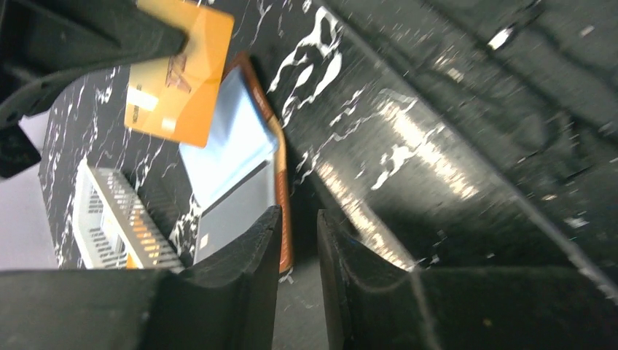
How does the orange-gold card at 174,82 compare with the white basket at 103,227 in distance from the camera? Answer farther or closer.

Closer.

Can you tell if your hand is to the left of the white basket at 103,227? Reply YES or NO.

NO.

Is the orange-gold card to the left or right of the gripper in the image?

Left.

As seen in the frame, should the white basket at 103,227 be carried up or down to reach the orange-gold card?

Up.

